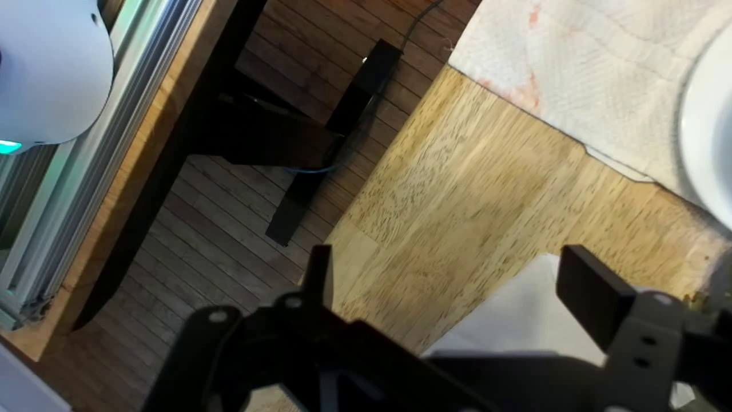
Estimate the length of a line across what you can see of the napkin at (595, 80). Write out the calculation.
True size: about 15.4 cm
Endpoints: (451, 55), (681, 96)
Size in pixels = sqrt((681 - 451)^2 + (96 - 55)^2) = 234 px
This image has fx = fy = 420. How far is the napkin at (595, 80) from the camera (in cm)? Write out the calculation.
Distance = focal length * true size / size in pixels = 420 * 15.4 / 234 = 27.6 cm
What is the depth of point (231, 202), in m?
1.377
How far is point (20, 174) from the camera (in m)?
0.424
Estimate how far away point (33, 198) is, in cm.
42.7
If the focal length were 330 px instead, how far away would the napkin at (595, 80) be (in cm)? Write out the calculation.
Distance = focal length * true size / size in pixels = 330 * 15.4 / 234 = 21.7 cm
